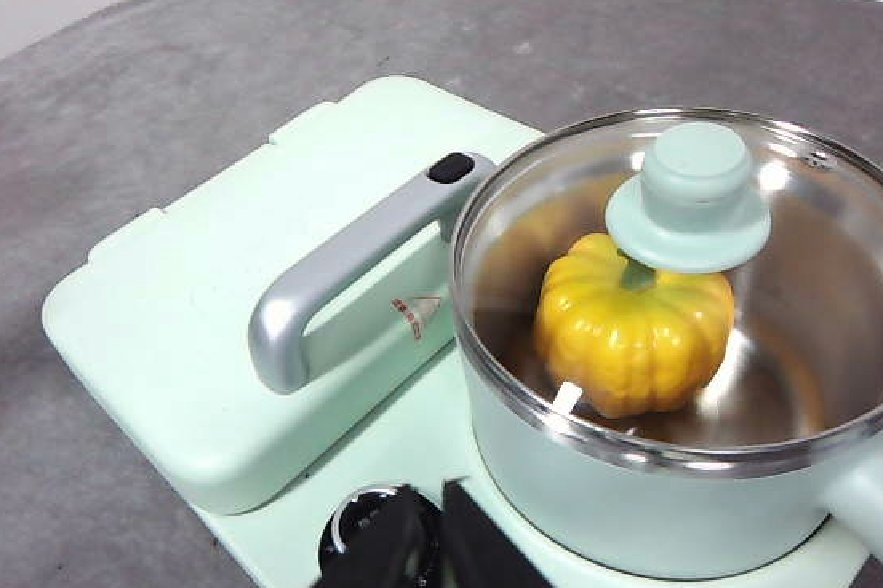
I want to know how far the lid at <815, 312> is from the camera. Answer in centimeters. Around 27.5 centimeters
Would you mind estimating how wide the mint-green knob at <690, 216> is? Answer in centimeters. Around 4.4 centimeters
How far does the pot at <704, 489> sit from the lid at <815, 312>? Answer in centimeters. Around 10.7 centimeters
